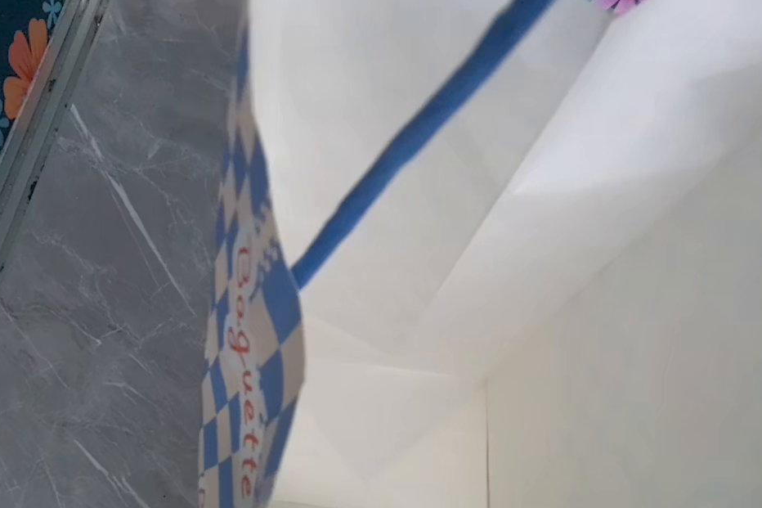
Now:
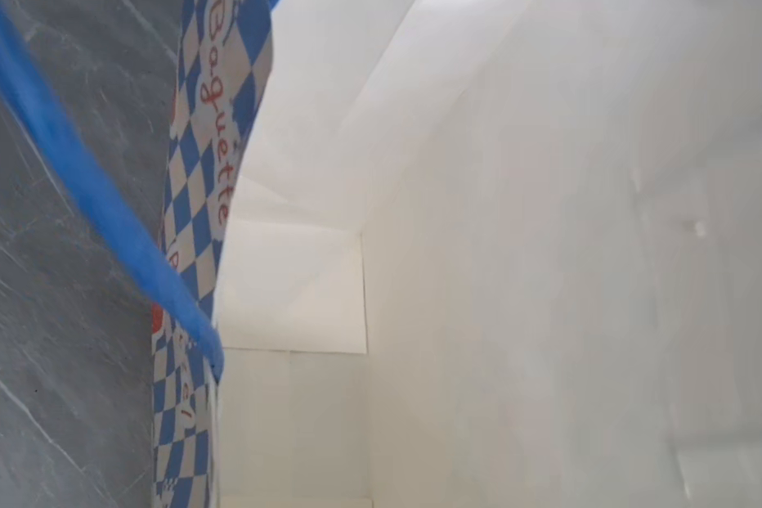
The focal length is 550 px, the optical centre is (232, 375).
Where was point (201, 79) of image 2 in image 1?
moved
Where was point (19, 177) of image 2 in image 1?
[145, 285]
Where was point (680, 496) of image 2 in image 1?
out of view
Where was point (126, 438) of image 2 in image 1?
out of view
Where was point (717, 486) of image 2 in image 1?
out of view
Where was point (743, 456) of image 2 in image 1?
out of view
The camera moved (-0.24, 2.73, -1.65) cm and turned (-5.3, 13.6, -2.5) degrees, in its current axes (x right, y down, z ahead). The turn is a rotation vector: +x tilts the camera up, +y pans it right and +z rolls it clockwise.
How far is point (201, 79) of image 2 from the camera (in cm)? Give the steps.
Match in image 1: it moved, so can't triangulate
Estimated depth ≈ 14.9 cm
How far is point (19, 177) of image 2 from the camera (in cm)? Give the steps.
Match in image 1: (145, 285)
Lens distortion: small, but non-square pixels can throw off triangulation
Estimated depth ≈ 38.1 cm
